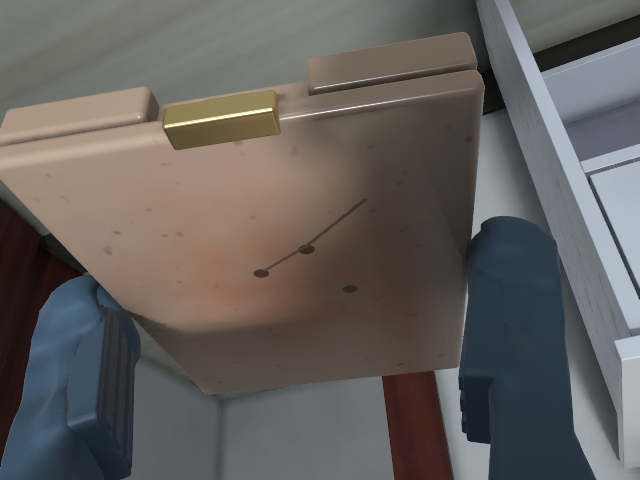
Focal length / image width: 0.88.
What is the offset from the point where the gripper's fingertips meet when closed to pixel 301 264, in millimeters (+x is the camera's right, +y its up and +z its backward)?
(2, 6, 15)

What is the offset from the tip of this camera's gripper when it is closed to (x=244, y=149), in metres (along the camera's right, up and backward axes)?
(-0.006, 0.023, 0.041)

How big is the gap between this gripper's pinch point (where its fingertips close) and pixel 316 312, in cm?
0.7

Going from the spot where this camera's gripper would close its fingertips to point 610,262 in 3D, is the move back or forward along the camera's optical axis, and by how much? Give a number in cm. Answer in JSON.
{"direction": "forward", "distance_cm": 33.0}

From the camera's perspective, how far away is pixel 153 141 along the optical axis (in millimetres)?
80

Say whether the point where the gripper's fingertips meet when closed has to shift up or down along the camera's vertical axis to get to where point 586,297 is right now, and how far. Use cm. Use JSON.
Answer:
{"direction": "down", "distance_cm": 5.6}

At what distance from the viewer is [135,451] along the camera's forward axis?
191.6 centimetres

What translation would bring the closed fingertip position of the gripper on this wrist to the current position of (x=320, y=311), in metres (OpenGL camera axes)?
(0.005, -0.005, 0.000)

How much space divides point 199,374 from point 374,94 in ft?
0.321

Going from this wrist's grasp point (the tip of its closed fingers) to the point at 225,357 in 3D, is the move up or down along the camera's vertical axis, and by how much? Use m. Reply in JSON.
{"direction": "down", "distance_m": 0.019}

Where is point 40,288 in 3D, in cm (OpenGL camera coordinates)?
(-71.9, -12.5, -146.3)

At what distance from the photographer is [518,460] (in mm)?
71

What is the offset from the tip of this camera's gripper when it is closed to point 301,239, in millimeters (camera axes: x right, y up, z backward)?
(2, 10, 22)

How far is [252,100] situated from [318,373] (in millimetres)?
92

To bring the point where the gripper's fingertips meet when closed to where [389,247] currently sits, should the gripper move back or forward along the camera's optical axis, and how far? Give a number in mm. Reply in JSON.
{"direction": "back", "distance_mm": 18}

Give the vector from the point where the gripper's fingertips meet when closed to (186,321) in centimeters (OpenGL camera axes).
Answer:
(-2.4, -0.8, -0.1)

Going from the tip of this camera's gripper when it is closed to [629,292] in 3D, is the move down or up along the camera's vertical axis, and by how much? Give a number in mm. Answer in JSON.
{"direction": "down", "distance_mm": 30}

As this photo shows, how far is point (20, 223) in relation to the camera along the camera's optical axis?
1381 millimetres

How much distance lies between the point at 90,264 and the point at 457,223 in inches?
2.62

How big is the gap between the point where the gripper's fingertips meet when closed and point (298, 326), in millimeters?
11
